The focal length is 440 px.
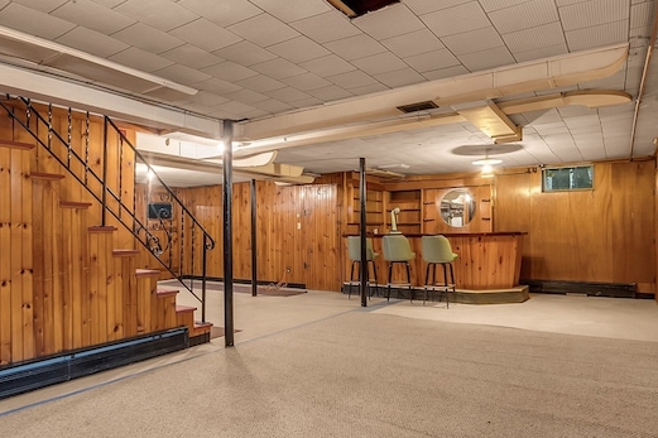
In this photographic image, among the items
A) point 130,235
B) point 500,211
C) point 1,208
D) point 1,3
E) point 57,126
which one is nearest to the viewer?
point 1,3

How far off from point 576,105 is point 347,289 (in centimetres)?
536

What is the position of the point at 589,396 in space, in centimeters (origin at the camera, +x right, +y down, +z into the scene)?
(180, 123, 298)

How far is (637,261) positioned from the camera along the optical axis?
25.1 ft

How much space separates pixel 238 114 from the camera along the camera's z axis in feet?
15.4

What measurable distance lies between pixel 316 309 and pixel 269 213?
3.92 metres

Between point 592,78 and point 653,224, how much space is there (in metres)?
5.80

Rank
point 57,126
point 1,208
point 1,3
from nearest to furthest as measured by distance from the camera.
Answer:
point 1,3, point 1,208, point 57,126

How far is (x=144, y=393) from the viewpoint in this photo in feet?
10.6

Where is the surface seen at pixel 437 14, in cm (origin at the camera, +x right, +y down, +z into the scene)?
(65, -122, 267)

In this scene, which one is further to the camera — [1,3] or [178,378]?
[178,378]

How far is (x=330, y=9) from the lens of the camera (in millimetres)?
2615

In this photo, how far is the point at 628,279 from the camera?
7.70 m

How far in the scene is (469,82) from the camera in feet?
11.8

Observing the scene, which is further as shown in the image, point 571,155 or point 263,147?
point 571,155

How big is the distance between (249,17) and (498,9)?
147 centimetres

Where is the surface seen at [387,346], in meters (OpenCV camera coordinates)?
(0.59, 1.28, 4.38)

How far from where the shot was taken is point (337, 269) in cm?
902

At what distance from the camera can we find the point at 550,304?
691cm

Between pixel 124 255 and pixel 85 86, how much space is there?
1461mm

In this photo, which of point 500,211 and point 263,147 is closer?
point 263,147

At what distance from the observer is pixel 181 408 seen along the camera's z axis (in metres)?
2.92

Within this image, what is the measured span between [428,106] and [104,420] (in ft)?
11.4
